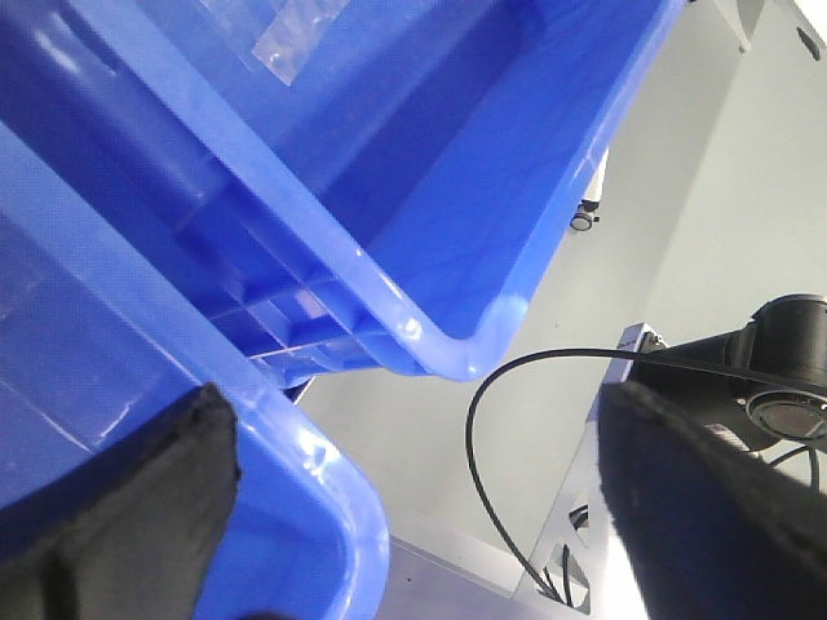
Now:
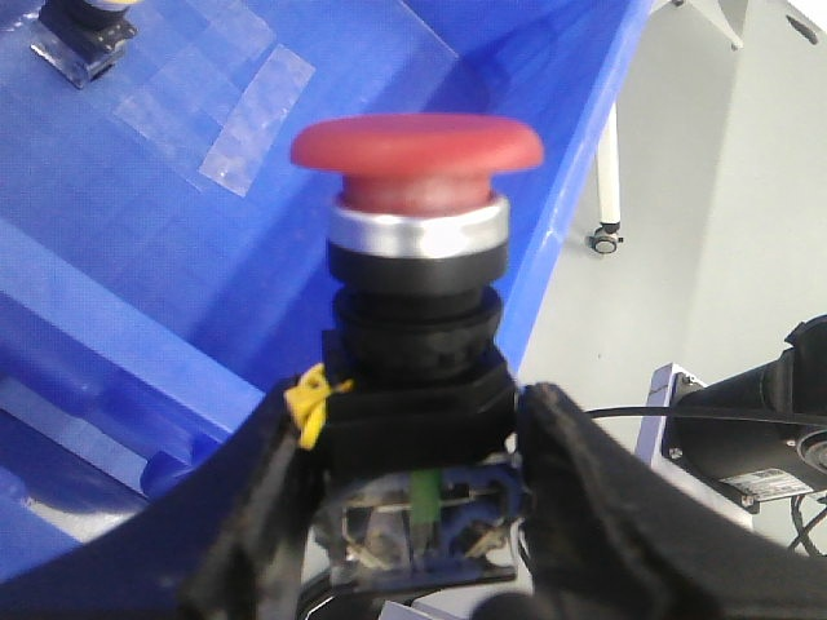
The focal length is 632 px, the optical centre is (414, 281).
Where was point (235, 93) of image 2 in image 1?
out of view
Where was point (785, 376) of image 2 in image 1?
[746, 343]
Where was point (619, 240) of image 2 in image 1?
[595, 220]
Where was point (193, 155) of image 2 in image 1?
[247, 35]
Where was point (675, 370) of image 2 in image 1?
[645, 329]
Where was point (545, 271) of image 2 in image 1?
[579, 191]
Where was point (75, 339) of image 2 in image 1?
[207, 146]
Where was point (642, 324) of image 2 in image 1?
[602, 303]
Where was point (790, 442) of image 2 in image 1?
[740, 400]
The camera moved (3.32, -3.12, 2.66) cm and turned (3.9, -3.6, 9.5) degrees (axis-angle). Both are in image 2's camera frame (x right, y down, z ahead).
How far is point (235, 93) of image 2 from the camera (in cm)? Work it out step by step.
In image 1: out of view, so can't triangulate
Estimated depth ≈ 41.3 cm
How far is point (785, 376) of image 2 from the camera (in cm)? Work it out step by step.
In image 1: (746, 343)
Lens distortion: small
Without the rotation = (746, 343) rotated by (-3.9, 3.6, -9.5) degrees = (810, 328)
Shift in y = 328 − 376 = -48 px
Pixels from centre = 328 − 281 = 47 px
Depth = (focal length × move down − pixels from centre × move ahead) / shift = (632 × (-3.12) − 47 × 2.66) / (-48) = (-1971.84 − 125.02) / (-48) = -2096.86 / (-48) = 43.7 cm
